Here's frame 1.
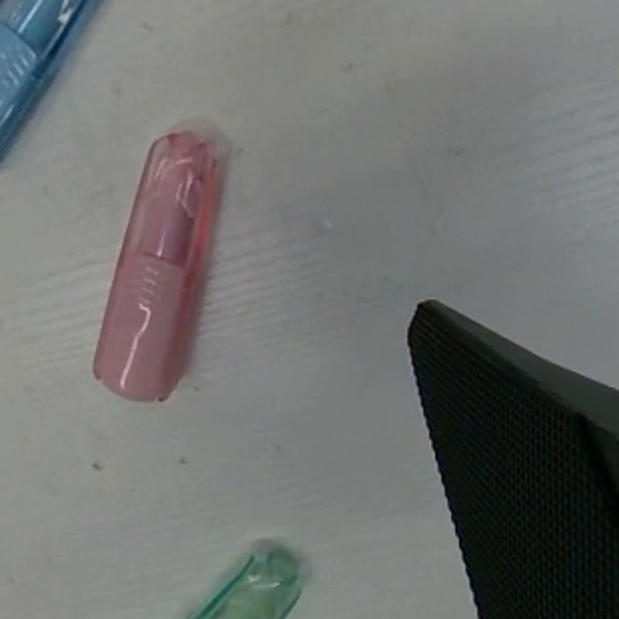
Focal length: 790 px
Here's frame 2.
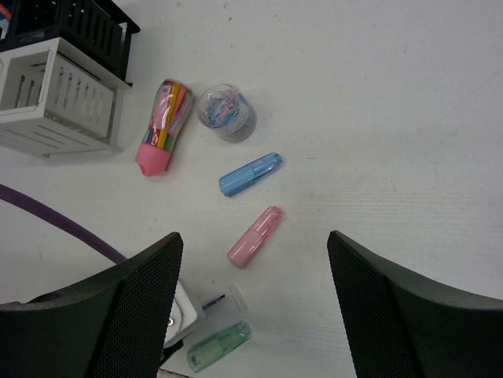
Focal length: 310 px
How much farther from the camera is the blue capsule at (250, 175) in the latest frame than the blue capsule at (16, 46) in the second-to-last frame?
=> 15.4 cm
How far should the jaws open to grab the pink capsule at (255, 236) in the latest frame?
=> 2.5 cm
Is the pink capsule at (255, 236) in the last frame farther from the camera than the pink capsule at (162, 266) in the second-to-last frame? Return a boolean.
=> true
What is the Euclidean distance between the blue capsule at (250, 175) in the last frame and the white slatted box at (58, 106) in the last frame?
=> 25.3 cm
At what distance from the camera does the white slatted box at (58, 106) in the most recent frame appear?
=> 37.9 cm
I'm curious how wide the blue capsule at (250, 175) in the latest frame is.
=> 2.3 cm
